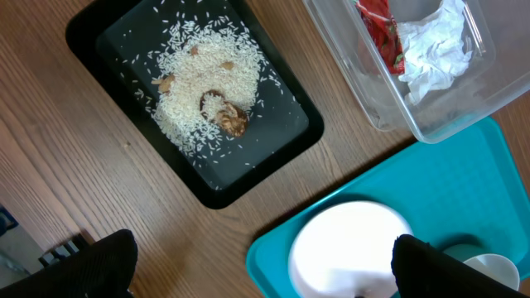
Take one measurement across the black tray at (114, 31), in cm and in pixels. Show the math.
Real size ≈ 19.9 cm
Edges: (138, 127), (259, 25)
Size in the image = √((259 − 138)² + (127 − 25)²) = 158 px
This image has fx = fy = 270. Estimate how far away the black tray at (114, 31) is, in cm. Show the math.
Distance from the camera = focal length × real size / size in the image = 270 × 19.9 / 158 = 34.0 cm
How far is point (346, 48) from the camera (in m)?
0.344
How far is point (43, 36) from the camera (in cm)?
31.7
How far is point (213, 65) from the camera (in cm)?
33.7
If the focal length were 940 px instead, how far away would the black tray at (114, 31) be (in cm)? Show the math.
Distance from the camera = focal length × real size / size in the image = 940 × 19.9 / 158 = 118.4 cm
